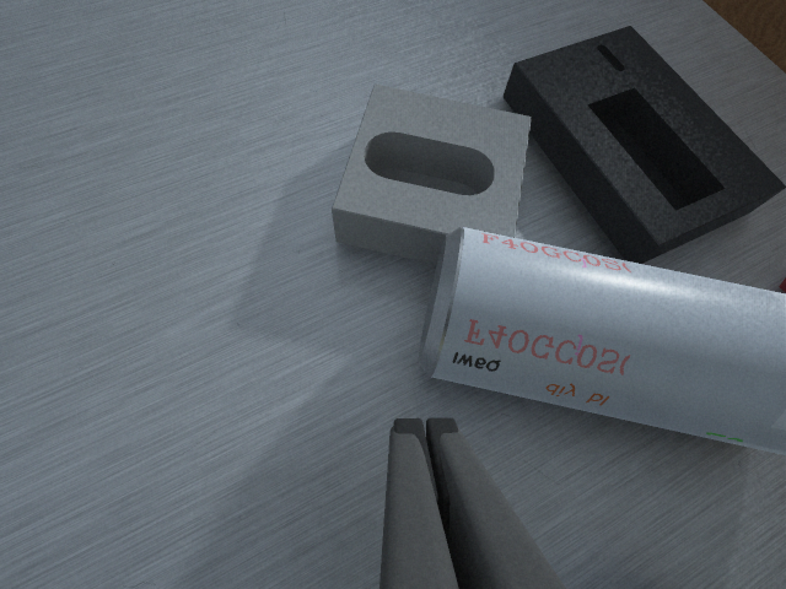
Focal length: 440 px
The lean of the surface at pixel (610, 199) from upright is 0°.
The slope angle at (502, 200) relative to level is 0°.
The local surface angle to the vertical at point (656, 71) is 90°.
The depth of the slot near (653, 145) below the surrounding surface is 1.9cm.
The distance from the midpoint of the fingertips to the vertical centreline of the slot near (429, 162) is 11.3cm.
